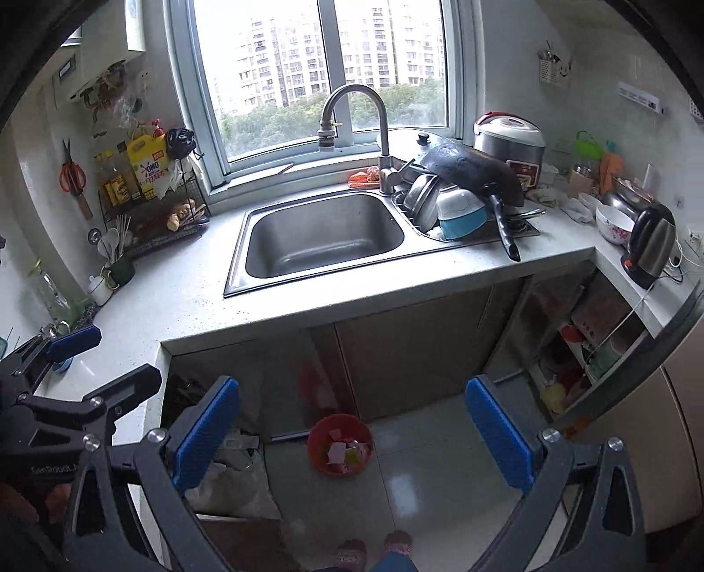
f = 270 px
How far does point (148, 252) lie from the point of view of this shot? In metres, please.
0.681 m
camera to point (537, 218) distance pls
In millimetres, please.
591 mm
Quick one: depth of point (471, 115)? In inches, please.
29.4 in
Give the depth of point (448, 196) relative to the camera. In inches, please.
20.2 in
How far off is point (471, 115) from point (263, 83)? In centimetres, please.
73.9 cm
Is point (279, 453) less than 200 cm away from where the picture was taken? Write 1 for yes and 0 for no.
1
